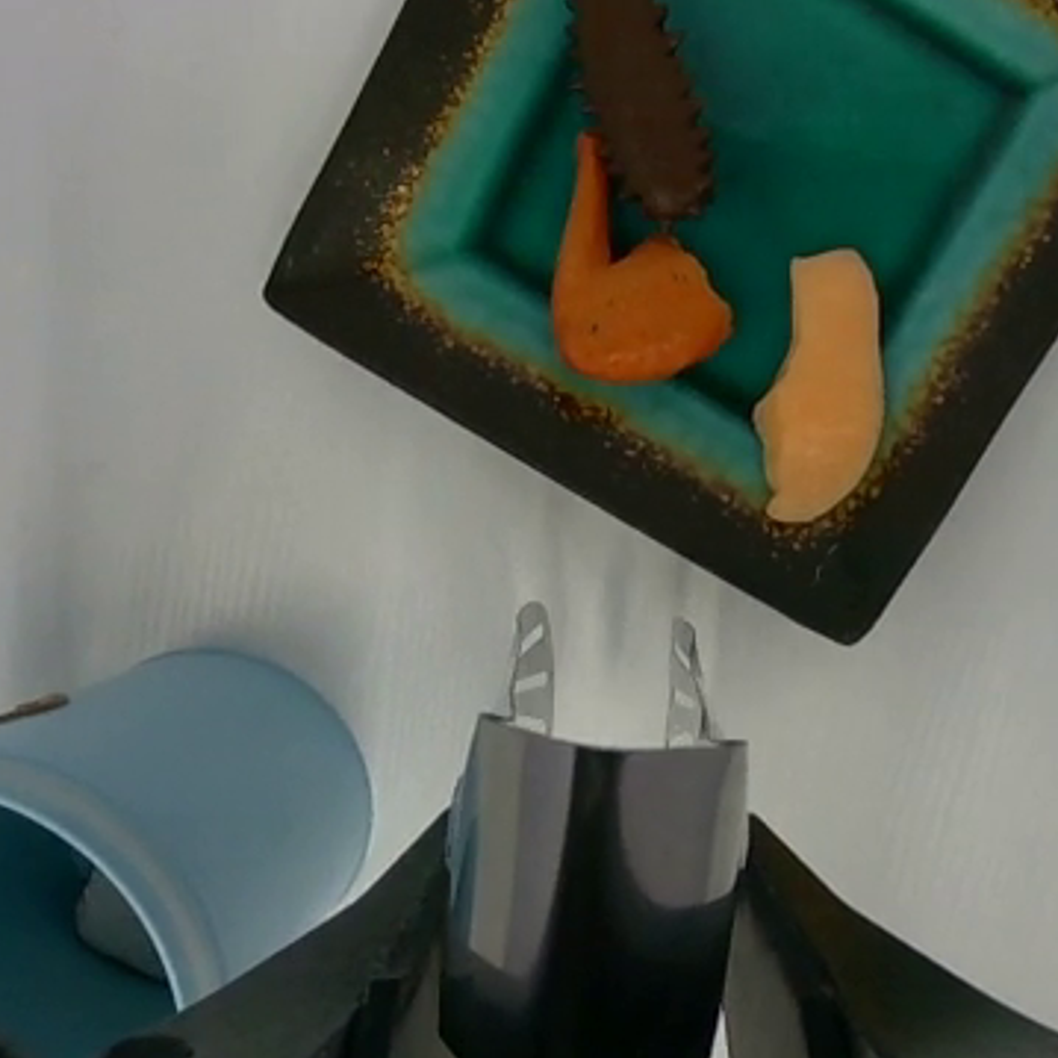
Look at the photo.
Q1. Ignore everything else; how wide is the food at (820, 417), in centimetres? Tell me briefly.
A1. The real-world width of the food at (820, 417) is close to 3.1 centimetres.

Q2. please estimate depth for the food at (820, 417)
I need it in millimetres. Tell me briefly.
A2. Along the camera's viewing axis, the food at (820, 417) is 334 millimetres out.

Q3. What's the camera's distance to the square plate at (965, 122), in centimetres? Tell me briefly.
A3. Looking through the camera, the square plate at (965, 122) is about 33.0 centimetres away.

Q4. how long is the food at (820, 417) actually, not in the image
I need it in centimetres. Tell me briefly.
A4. Measured end to end, the food at (820, 417) is approximately 7.4 centimetres.

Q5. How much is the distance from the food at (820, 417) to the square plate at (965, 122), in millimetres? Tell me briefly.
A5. The distance separating the food at (820, 417) and the square plate at (965, 122) is roughly 94 millimetres.

